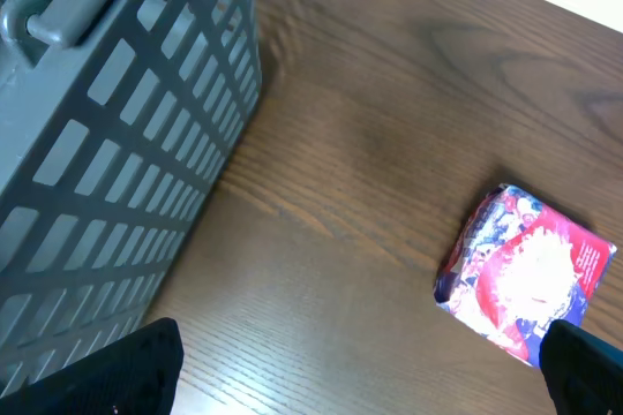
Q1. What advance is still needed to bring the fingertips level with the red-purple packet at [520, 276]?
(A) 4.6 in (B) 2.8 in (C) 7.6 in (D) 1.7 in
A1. C

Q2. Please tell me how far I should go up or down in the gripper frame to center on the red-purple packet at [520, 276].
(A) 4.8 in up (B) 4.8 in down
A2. B

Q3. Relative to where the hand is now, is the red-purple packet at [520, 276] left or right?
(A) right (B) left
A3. A

